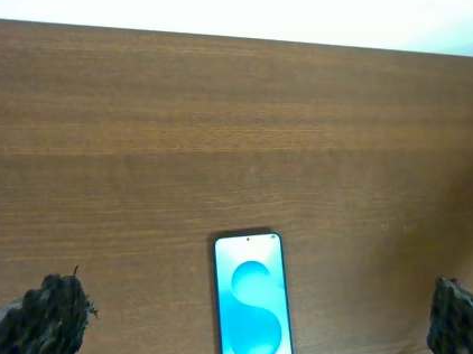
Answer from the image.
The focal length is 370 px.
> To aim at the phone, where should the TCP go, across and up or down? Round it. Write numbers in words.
One centimetre left; twenty-three centimetres down.
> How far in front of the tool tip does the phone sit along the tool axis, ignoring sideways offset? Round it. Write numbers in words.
Twenty-one centimetres.
